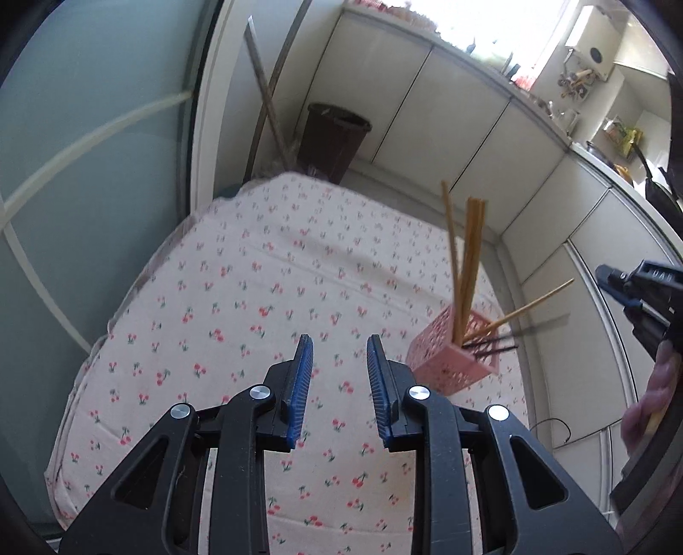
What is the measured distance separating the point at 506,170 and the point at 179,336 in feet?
4.39

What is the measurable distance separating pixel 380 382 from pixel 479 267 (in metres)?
0.54

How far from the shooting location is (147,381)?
0.19 meters

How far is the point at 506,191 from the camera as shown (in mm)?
1062

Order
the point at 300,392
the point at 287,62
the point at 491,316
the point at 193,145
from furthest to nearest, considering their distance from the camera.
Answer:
the point at 287,62 > the point at 491,316 > the point at 193,145 > the point at 300,392

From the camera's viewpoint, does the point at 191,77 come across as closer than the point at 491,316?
Yes

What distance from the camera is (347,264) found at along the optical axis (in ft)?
1.28

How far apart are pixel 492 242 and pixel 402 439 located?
1503 mm

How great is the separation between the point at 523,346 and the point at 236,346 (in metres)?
1.07

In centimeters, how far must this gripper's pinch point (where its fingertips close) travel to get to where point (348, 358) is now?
17.6

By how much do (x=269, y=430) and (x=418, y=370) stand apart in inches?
9.65

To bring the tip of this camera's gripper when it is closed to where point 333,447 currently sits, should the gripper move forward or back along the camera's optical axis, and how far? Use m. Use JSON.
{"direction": "forward", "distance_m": 0.093}

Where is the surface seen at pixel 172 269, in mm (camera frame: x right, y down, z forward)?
(-208, -12, 278)

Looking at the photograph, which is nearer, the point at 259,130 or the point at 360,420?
the point at 360,420

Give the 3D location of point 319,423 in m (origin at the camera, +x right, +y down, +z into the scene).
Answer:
(-0.022, 0.145, 0.236)

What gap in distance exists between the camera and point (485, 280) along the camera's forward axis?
0.51 m

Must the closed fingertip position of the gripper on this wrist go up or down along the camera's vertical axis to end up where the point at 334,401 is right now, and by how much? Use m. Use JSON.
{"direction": "down", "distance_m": 0.094}

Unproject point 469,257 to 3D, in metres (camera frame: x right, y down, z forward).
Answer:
(0.134, -0.023, 0.253)

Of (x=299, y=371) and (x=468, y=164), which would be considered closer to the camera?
(x=299, y=371)

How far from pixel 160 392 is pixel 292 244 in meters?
0.27

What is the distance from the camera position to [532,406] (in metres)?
0.68

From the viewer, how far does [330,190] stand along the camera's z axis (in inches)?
19.88

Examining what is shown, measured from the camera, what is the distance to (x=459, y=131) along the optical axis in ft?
3.06

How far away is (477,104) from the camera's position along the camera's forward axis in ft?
2.69

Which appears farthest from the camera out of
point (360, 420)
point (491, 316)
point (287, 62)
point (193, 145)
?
point (287, 62)

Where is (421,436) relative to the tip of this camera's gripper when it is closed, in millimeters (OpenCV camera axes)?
(23, 10, -68)

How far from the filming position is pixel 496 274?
3.698 feet
